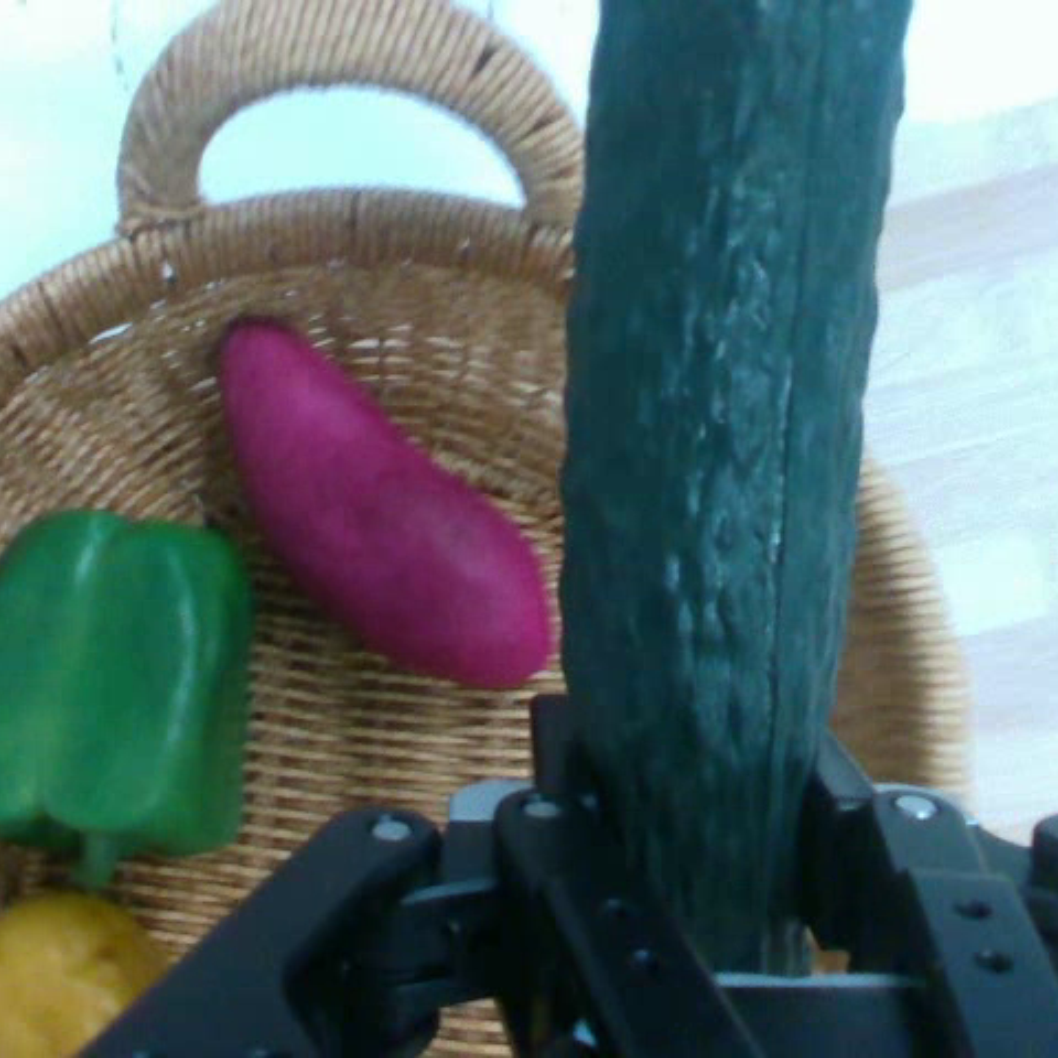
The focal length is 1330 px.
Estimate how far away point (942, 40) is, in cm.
38.8
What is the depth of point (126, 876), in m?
0.35
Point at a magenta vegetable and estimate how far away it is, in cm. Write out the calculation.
Pixel: (408, 556)
Opposite edges: (223, 389), (536, 671)
Apparent span = √((536 − 223)² + (671 − 389)²) = 421 px
Real span ≈ 10.5 cm
Depth = focal length × real span / apparent span = 1330 × 10.5 / 421 = 33.2 cm
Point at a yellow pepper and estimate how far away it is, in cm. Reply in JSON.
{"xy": [49, 970], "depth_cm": 29.9}
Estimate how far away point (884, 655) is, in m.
0.28
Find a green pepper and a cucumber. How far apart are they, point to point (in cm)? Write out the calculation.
Green pepper: at (93, 717), depth ≈ 29.4 cm
Cucumber: at (741, 115), depth ≈ 13.2 cm
Offset in the image plane ≈ 13.5 cm
Depth offset = 29.4 − 13.2 = 16.2 cm
Distance = √(offset in the image plane² + depth offset²) = √(13.5² + 16.2²) = 21.1 cm
